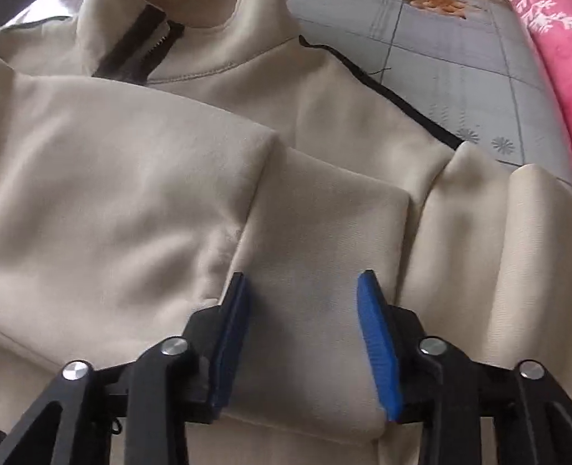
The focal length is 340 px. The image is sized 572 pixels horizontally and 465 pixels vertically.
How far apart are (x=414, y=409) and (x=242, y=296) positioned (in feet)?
0.21

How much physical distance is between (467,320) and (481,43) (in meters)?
0.26

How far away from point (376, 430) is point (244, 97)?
0.17 metres

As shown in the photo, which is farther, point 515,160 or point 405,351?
point 515,160

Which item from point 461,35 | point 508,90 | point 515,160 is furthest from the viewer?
point 461,35

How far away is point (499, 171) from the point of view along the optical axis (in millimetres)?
157

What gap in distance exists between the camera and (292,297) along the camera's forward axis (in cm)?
12.0

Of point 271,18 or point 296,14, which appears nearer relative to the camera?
point 271,18

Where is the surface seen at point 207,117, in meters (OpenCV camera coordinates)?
(-0.036, -0.051, 0.145)

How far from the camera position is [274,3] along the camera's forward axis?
17.3 centimetres

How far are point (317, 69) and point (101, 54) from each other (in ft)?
0.48

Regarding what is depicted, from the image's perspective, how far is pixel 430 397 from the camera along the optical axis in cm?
6.5

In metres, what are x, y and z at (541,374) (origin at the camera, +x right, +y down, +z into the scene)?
(0.062, 0.037, 0.061)

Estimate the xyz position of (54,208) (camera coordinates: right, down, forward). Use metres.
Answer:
(-0.112, -0.009, 0.137)

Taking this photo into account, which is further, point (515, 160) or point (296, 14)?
point (296, 14)

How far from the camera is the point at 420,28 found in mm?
247

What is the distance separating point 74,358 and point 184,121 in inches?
4.42

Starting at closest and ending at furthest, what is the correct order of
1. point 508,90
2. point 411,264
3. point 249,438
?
point 249,438
point 411,264
point 508,90

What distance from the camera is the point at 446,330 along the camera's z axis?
11.5cm

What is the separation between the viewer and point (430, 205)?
0.472ft

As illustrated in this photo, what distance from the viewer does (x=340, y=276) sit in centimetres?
12.4

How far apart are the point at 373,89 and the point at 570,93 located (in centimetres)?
25.0

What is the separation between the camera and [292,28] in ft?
0.57
